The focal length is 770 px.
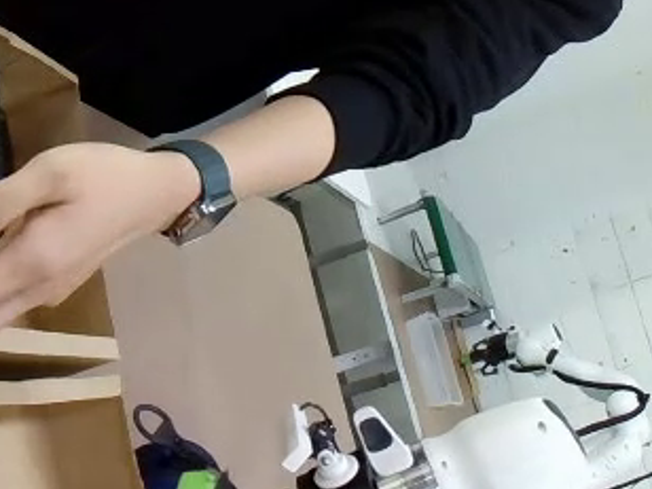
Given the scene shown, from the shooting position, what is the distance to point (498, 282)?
10.884ft

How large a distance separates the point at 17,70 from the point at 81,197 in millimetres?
258

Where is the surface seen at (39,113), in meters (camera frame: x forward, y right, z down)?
(0.621, -0.246, -0.112)

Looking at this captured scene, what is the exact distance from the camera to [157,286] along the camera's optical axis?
2.687 ft

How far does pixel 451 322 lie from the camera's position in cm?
240.6

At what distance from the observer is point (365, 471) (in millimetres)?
620

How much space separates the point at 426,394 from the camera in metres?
2.002

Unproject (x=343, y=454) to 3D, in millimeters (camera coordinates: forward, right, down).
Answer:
(625, 13, 174)

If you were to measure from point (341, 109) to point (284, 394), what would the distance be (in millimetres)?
561

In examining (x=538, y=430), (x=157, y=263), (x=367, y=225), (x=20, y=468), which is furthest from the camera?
(x=367, y=225)

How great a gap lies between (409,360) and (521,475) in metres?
1.371

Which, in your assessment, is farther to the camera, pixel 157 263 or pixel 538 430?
pixel 157 263

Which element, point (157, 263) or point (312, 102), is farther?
point (157, 263)

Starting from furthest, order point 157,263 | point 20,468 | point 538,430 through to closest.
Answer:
point 157,263 → point 538,430 → point 20,468

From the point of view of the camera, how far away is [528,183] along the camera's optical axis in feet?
11.115

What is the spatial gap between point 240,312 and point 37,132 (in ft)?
1.432

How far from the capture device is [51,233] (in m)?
0.381

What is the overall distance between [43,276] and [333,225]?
8.595 feet

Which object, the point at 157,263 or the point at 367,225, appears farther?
the point at 367,225

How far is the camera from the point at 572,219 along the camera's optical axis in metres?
3.295

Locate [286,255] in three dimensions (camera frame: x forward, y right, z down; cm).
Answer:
(121.6, -6.3, 1.6)

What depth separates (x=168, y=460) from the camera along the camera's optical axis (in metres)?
0.649

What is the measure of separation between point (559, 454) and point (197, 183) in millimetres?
376
